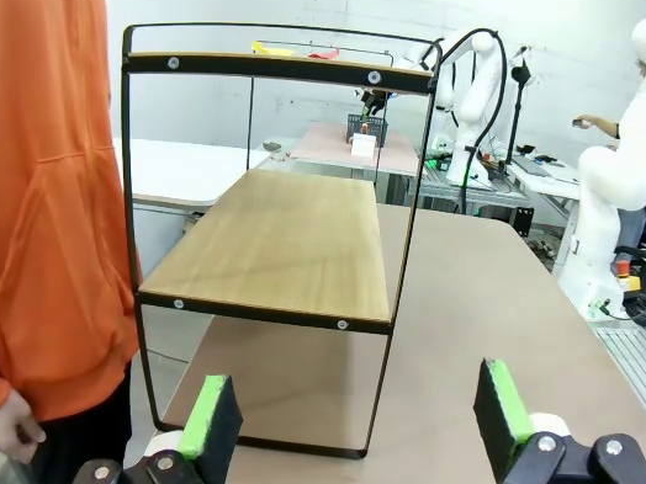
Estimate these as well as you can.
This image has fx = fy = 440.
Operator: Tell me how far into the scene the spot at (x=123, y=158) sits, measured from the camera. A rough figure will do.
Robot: Approximately 0.30 m.
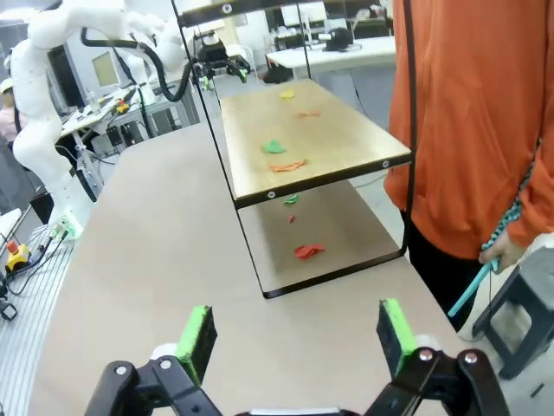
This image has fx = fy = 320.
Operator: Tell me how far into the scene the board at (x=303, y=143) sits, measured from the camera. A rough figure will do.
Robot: Approximately 0.37 m.
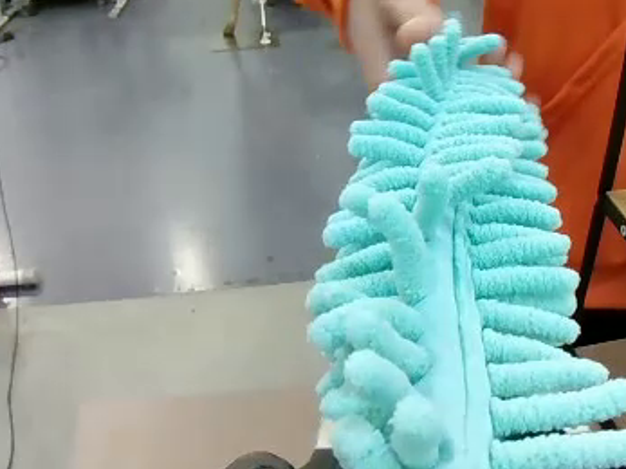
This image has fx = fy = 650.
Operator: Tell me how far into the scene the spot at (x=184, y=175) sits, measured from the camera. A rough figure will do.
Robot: Approximately 2.67 m.
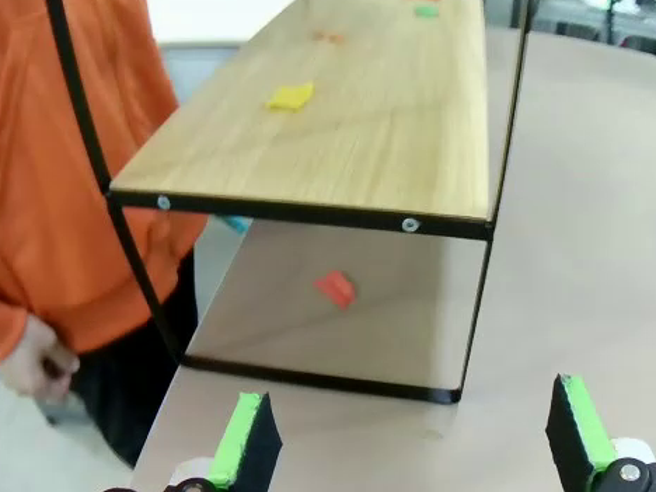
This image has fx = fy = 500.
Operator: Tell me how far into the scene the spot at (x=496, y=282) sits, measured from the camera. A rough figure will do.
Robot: Approximately 0.41 m.
